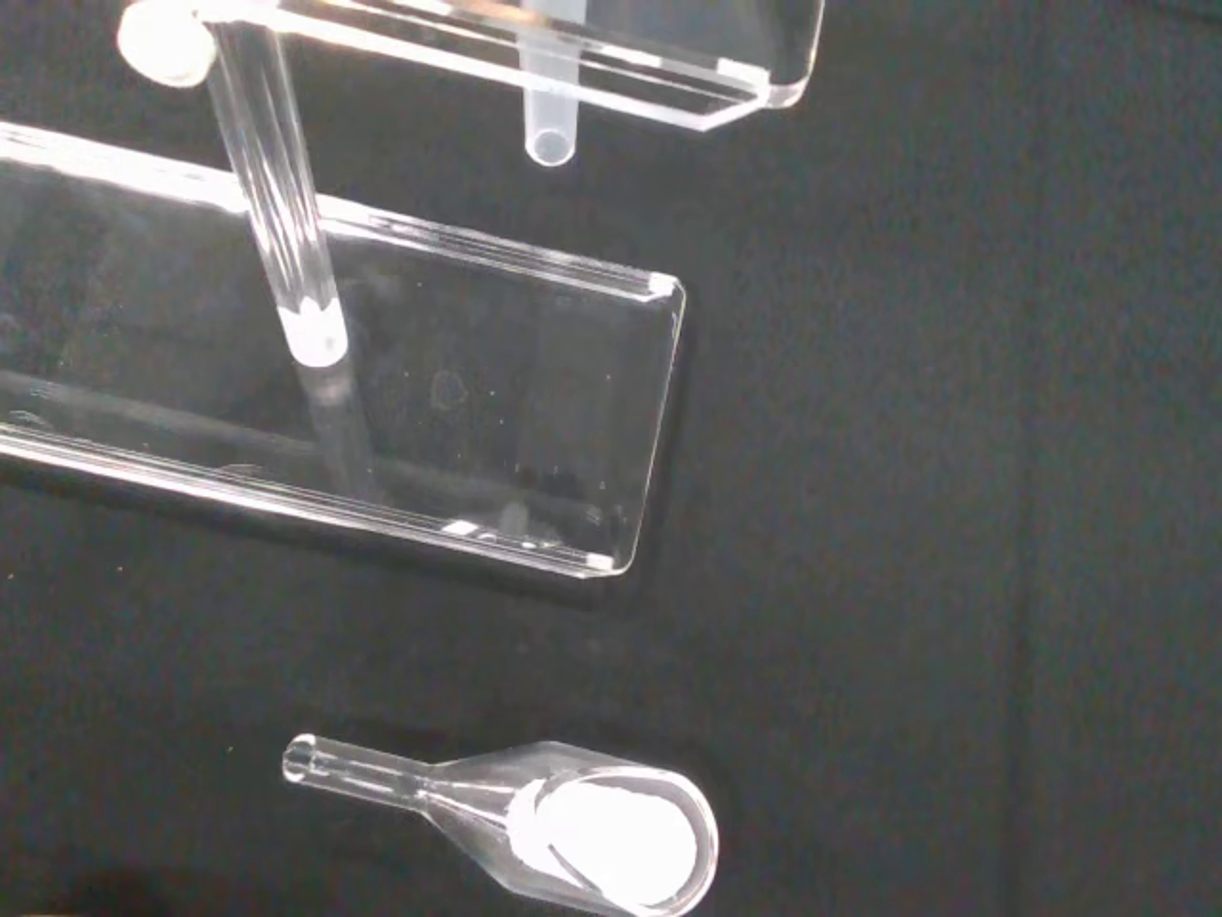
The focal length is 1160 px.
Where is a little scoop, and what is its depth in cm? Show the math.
Position in the image: (583, 830)
Endpoints: (286, 755), (715, 862)
Apparent size = √((715 - 286)² + (862 - 755)²) = 442 px
Physical size ≈ 10.8 cm
Depth = focal length · physical size / apparent size = 1160 · 10.8 / 442 = 28.3 cm
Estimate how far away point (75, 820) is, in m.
0.281
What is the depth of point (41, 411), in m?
0.319
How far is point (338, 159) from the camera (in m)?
0.362
